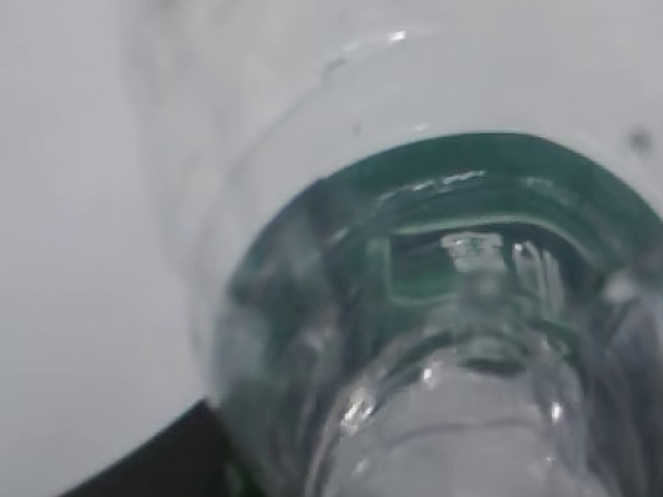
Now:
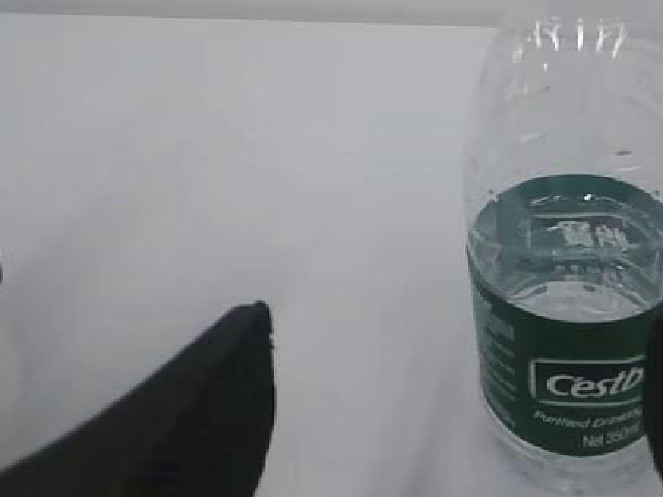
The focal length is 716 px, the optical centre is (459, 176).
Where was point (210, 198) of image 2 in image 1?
out of view
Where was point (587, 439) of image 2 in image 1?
out of view
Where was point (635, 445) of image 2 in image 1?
out of view
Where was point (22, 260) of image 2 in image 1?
out of view
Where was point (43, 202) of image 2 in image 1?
out of view
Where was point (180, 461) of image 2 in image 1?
on the gripper
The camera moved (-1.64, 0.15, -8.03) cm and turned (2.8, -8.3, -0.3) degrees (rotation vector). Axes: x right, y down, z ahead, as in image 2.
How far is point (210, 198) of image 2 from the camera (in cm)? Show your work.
Match in image 1: out of view, so can't triangulate
Estimated depth ≈ 35.2 cm
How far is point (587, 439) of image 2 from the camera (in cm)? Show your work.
Match in image 1: out of view, so can't triangulate
Estimated depth ≈ 19.6 cm
